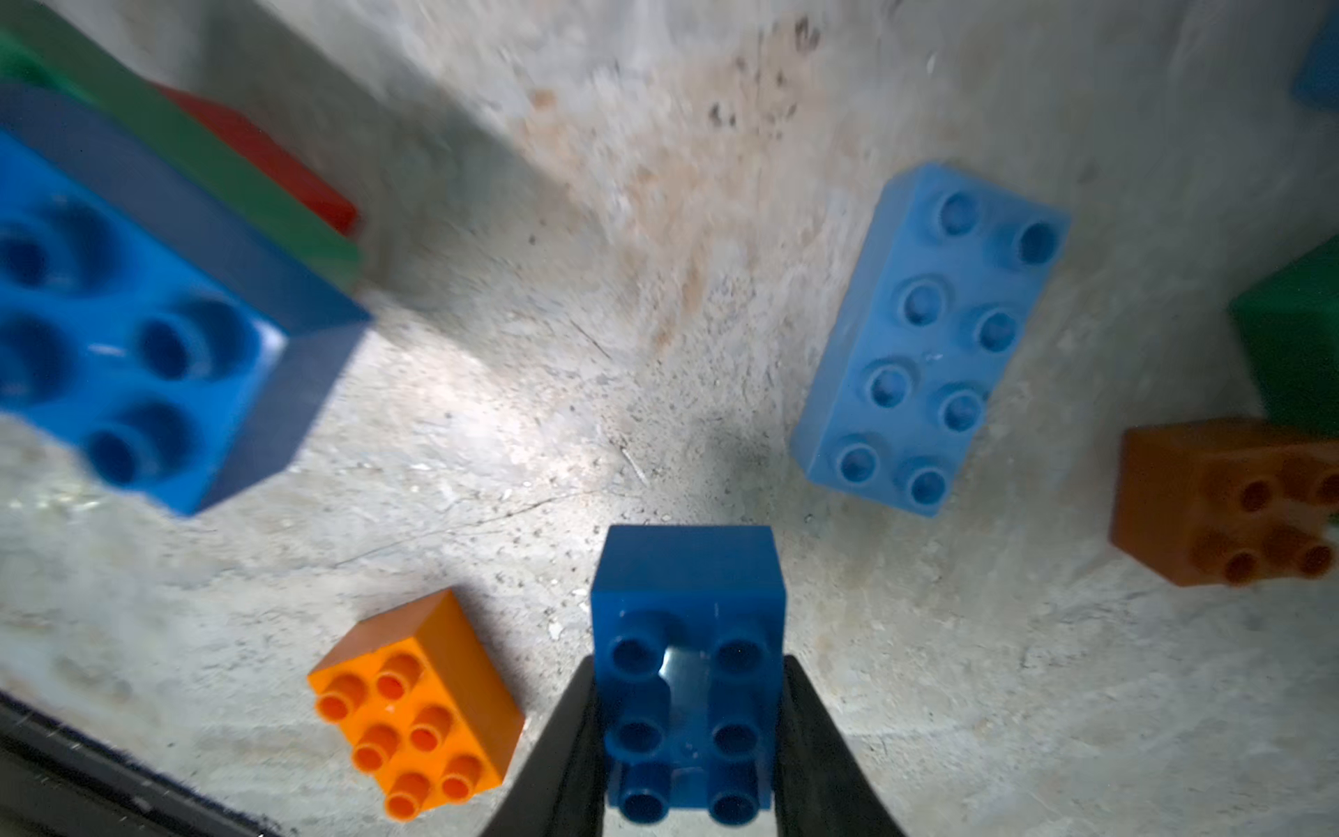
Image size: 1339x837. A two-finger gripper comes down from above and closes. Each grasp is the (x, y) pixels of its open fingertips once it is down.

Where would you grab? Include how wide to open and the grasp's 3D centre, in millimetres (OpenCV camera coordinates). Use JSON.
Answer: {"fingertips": [[791, 307], [1004, 386]], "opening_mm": 56, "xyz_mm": [53, -15, 112]}

